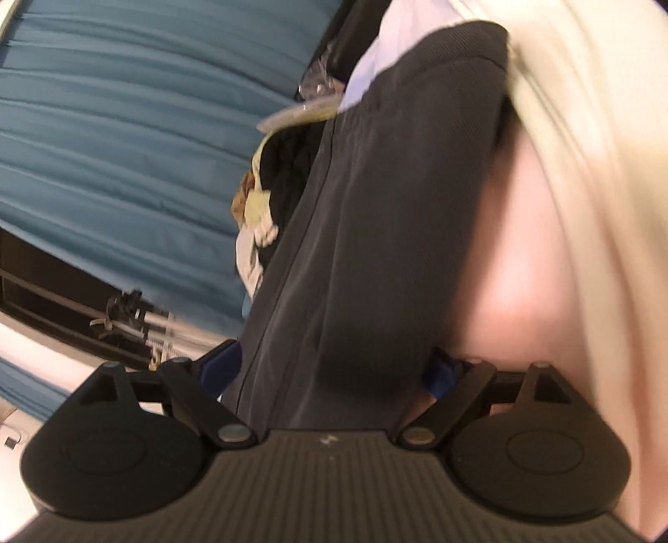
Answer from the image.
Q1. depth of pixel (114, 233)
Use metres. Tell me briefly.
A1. From the lens, pixel (114, 233) is about 1.145 m away.

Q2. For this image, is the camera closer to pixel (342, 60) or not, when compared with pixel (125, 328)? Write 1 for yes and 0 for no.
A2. 1

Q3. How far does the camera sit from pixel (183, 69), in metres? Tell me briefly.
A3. Pixel (183, 69) has a depth from the camera of 0.990 m.

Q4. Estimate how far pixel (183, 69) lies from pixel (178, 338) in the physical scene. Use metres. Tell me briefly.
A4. A straight line from pixel (178, 338) to pixel (183, 69) would be 1.132 m long.

